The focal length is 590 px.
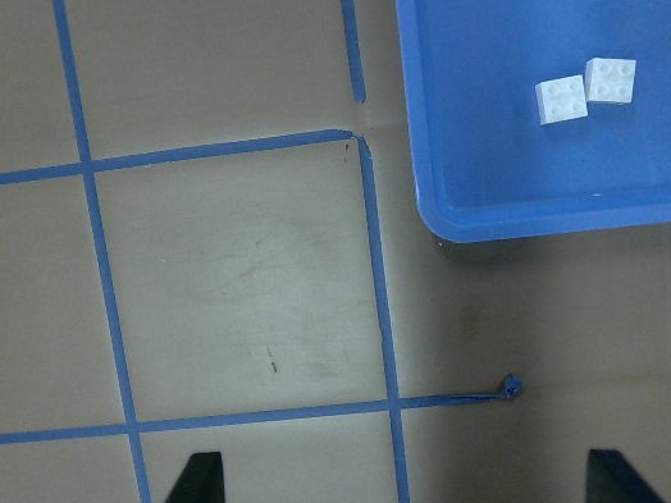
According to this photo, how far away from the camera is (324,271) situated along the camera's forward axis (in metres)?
0.515

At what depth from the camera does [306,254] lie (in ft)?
1.689

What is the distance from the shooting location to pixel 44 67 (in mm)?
516

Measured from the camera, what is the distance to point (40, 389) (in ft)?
1.842

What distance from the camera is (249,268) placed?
1.714 ft

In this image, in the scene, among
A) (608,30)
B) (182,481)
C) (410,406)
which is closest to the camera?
(182,481)

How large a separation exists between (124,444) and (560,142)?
47.0cm

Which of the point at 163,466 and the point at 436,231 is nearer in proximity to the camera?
the point at 436,231

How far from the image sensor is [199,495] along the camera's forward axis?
0.125 metres

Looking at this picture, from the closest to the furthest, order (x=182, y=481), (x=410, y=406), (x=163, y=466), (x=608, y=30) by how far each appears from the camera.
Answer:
(x=182, y=481)
(x=608, y=30)
(x=410, y=406)
(x=163, y=466)

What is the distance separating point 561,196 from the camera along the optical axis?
1.582 ft

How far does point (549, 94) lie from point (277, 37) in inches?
8.83

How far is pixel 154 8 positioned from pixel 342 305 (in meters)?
0.295

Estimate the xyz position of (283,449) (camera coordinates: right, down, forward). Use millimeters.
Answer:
(-47, 180, 544)

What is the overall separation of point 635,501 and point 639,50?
439mm

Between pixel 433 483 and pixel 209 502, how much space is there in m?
0.443

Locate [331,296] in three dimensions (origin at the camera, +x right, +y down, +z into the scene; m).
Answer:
(-0.004, 0.039, 0.518)

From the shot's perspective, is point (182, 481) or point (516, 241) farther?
point (516, 241)

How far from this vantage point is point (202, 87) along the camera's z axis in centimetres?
50.4

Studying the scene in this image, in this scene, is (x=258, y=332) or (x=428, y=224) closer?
(x=428, y=224)

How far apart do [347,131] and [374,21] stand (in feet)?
0.298

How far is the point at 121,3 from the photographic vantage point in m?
0.501

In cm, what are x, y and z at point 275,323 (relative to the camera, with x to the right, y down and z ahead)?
(-5.2, 6.3, 52.7)
